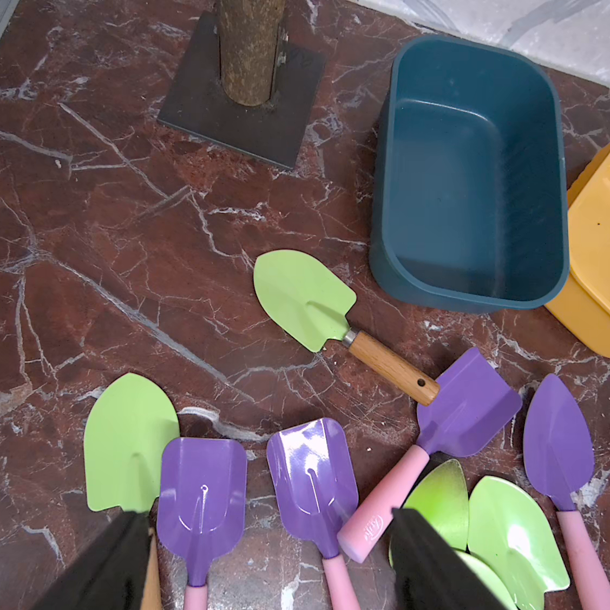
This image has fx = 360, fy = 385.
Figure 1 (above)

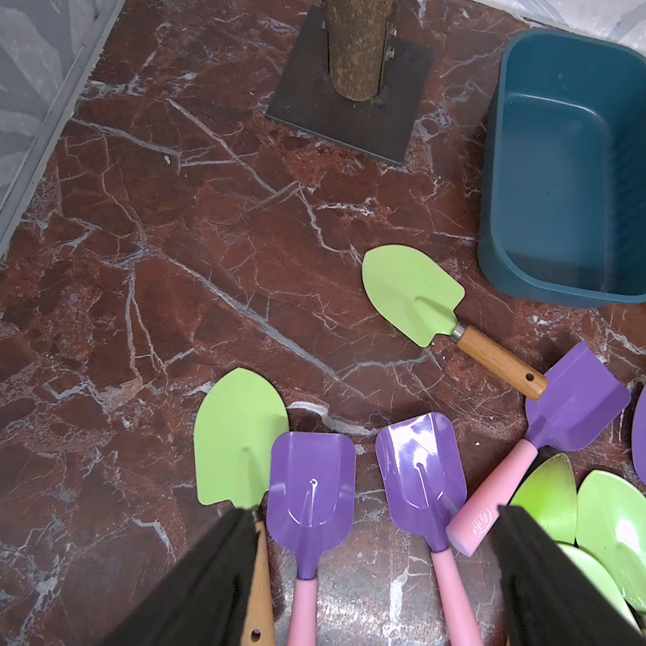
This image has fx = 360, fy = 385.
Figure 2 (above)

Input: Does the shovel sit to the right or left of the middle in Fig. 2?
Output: right
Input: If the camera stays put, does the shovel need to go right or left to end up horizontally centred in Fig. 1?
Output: right
